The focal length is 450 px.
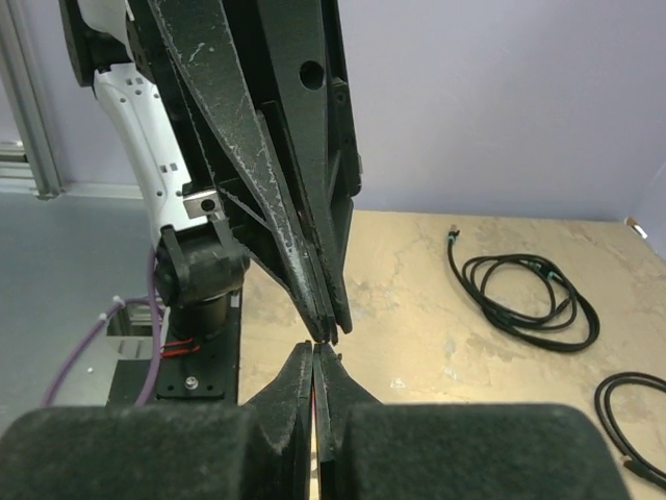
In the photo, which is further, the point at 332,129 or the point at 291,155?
the point at 332,129

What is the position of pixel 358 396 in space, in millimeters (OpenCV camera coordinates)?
(5, 30, 92)

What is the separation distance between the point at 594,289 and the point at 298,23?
70.5 cm

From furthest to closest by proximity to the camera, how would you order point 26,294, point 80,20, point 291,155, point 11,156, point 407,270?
point 11,156 → point 407,270 → point 26,294 → point 80,20 → point 291,155

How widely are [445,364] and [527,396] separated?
98mm

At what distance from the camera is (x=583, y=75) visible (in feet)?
2.285

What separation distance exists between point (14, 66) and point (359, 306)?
1.795 ft

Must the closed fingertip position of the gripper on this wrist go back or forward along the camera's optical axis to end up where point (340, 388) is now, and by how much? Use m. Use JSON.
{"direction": "back", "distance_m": 0.051}

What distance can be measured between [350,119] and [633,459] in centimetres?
51.1

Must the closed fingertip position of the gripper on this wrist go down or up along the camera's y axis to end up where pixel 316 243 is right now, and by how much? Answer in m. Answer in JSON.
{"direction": "up", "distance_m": 0.030}

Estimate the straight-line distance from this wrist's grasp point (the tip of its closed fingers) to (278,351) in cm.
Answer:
39.8

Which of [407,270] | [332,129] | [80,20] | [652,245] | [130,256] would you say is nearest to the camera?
[332,129]

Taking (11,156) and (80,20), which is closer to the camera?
(80,20)

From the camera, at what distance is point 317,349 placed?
0.427 ft

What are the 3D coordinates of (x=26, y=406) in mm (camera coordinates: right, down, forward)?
(-302, 154, 429)

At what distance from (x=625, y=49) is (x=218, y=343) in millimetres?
714

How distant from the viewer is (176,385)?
0.464m

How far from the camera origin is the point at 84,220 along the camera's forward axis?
2.135 feet

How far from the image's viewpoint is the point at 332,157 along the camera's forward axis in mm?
171

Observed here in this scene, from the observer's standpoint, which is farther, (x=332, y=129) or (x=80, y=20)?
(x=80, y=20)

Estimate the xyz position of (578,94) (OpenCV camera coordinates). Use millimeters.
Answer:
(382, -243, 716)

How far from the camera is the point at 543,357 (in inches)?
22.83

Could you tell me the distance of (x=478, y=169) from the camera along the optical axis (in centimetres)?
78.3

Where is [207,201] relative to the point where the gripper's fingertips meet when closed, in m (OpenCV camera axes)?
(-0.049, -0.049, 0.050)

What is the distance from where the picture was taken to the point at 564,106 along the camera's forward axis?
28.65 inches

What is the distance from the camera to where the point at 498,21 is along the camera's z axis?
2.063 feet

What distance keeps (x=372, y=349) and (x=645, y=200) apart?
2.169ft
